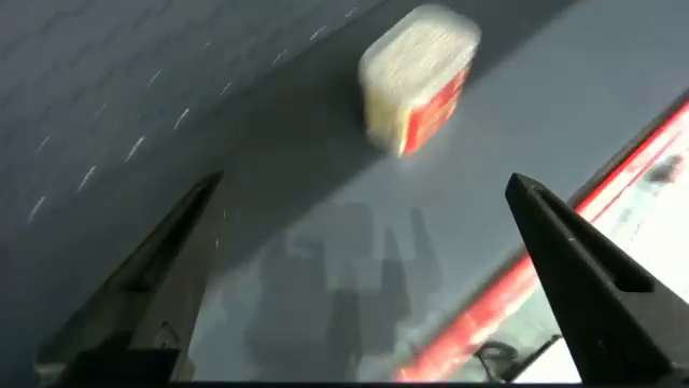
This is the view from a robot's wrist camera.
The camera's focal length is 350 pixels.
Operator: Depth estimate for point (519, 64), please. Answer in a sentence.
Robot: Seen from the camera, point (519, 64) lies at a depth of 34.0 centimeters.
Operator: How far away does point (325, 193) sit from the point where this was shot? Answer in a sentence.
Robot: Point (325, 193) sits 31.1 centimeters from the camera.
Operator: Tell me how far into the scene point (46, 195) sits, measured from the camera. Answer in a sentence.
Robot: In this image, the depth of point (46, 195) is roughly 30.4 centimeters.
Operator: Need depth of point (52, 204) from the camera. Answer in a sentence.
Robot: From the lens, point (52, 204) is about 31.2 centimeters away.
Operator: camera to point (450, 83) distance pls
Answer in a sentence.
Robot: Seen from the camera, point (450, 83) lies at a depth of 26.4 centimeters.
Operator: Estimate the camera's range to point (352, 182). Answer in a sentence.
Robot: The image puts point (352, 182) at a depth of 31.1 centimeters.
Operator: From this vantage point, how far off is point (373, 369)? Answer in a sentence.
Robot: Point (373, 369) sits 24.3 centimeters from the camera.
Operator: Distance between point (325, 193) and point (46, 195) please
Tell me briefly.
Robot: Straight-line distance, point (325, 193) to point (46, 195): 24.2 centimeters.
